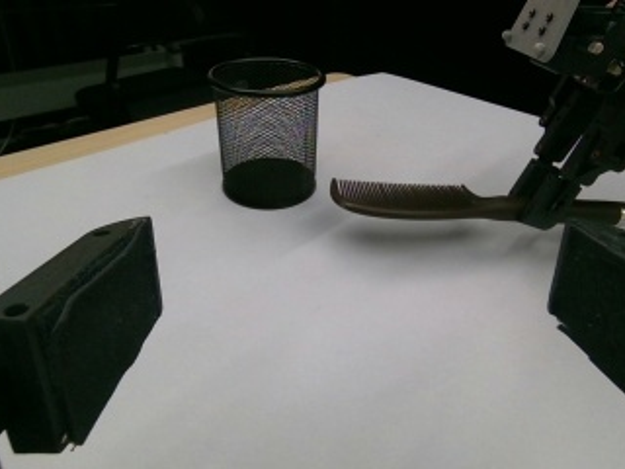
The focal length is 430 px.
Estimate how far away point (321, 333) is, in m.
0.248
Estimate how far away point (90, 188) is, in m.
0.364
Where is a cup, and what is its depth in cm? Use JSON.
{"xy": [266, 139], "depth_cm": 31.5}
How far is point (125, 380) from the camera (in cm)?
21.6
